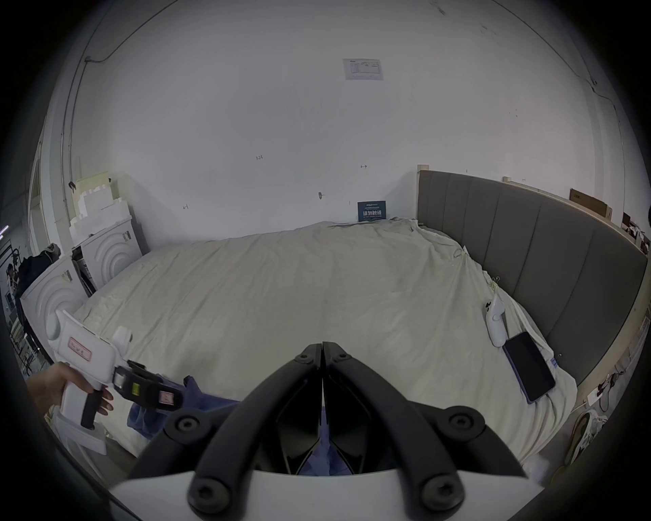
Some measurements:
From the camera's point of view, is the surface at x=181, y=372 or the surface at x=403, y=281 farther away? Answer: The surface at x=403, y=281
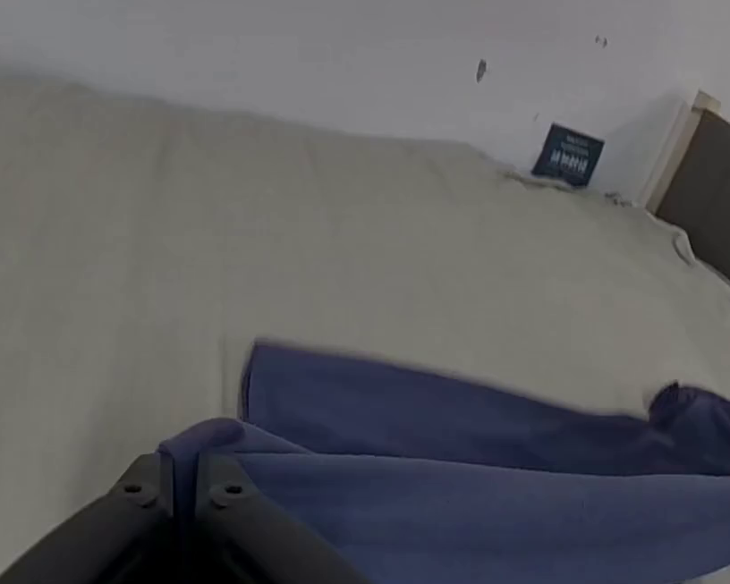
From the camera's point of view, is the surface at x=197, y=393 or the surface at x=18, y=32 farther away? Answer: The surface at x=18, y=32
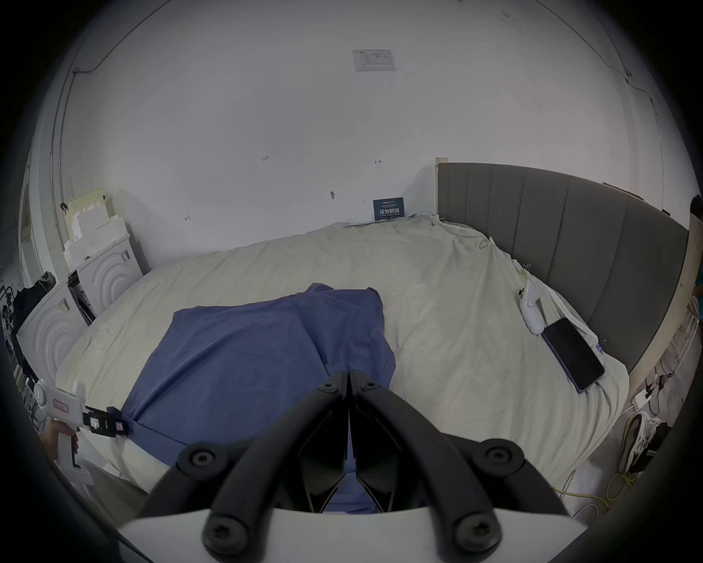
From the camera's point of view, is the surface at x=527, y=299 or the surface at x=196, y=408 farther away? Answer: The surface at x=527, y=299
